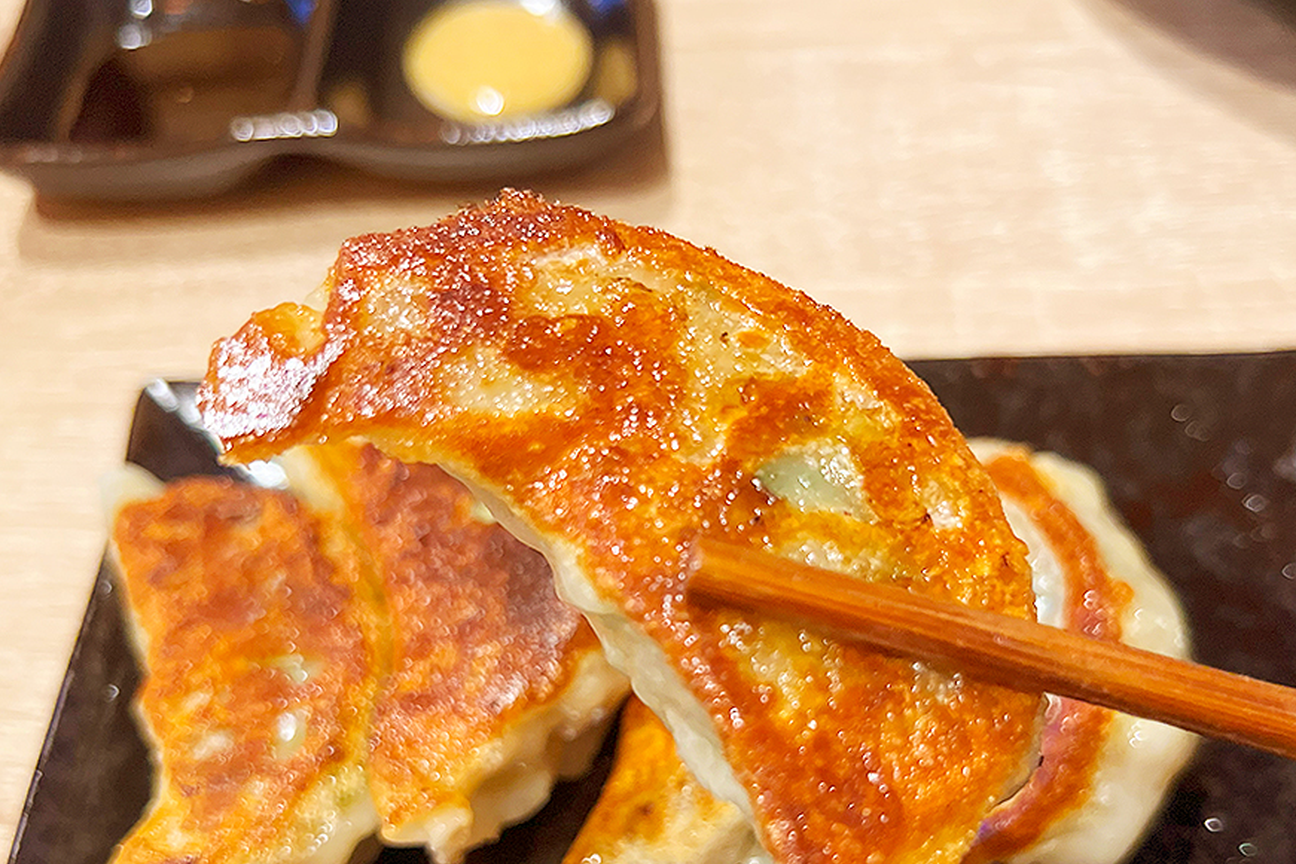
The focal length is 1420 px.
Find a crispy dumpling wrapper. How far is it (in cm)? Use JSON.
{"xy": [680, 460], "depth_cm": 12.3}
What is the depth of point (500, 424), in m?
0.125
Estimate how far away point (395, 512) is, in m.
0.159
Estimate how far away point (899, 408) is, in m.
0.131
